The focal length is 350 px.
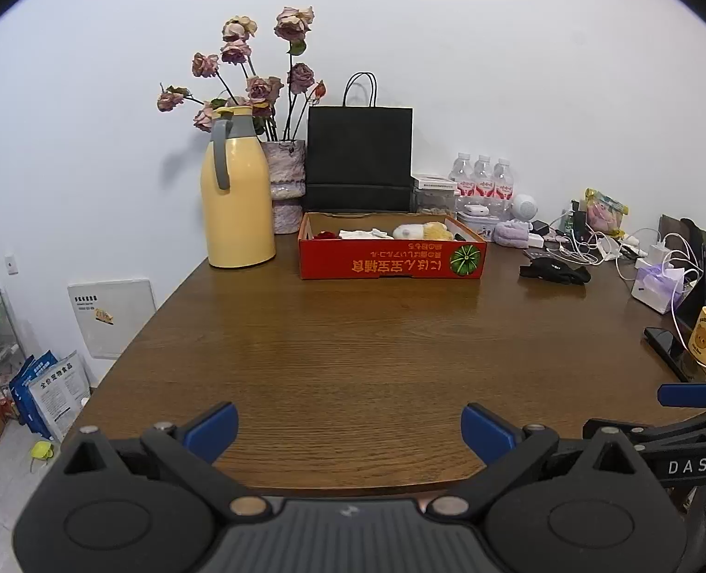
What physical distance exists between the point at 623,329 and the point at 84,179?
1.456 metres

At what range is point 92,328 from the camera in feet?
3.436

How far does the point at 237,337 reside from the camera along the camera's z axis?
408 mm

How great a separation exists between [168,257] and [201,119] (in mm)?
507

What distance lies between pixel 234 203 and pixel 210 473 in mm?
577

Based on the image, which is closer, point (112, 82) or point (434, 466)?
point (434, 466)

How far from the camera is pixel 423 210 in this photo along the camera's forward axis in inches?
32.46

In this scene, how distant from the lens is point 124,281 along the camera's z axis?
3.225 ft

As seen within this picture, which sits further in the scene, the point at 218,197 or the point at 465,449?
the point at 218,197

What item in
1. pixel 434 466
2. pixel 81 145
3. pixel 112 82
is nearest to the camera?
pixel 434 466

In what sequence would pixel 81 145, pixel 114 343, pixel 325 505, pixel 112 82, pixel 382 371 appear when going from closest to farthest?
pixel 325 505
pixel 382 371
pixel 112 82
pixel 81 145
pixel 114 343

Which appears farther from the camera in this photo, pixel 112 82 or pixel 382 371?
pixel 112 82

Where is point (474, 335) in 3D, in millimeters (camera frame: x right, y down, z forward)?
(156, 61, 417)

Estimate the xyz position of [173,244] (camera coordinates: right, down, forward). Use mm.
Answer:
(-549, -141, 951)

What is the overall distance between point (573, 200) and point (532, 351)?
787 mm

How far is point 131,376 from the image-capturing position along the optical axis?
327 millimetres

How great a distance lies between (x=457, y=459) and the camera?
0.798ft

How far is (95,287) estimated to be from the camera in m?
0.986

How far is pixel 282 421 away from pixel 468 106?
0.901 meters

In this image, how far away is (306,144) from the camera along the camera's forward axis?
2.579ft

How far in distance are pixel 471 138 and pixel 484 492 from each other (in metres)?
0.966

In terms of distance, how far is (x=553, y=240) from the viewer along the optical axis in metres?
0.885

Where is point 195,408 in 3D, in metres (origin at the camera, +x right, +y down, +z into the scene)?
(-0.152, 0.114, 0.290)
